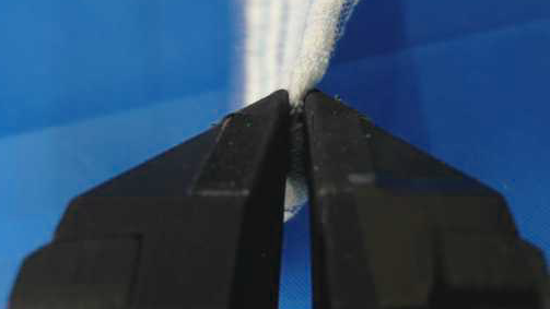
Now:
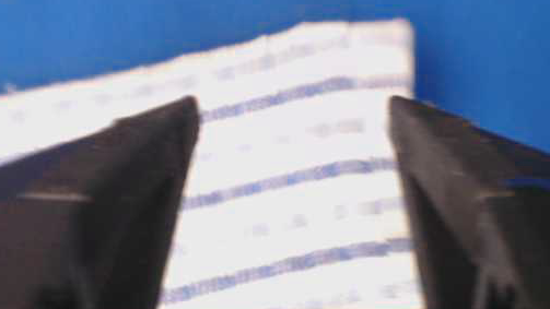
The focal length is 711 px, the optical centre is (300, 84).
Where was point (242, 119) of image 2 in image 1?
out of view
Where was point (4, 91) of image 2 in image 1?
out of view
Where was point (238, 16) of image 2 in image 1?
out of view
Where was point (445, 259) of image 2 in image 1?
on the gripper
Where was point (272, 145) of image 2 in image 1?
out of view
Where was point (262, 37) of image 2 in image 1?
out of view
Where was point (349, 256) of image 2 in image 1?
out of view
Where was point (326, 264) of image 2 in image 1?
out of view
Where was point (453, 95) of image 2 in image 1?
out of view
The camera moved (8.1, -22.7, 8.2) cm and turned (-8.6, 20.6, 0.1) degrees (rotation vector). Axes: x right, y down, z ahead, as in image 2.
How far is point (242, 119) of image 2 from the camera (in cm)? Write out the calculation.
Match in image 1: out of view, so can't triangulate
Depth ≈ 24.5 cm
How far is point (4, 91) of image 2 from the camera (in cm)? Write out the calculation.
Match in image 1: out of view, so can't triangulate
Depth ≈ 24.5 cm
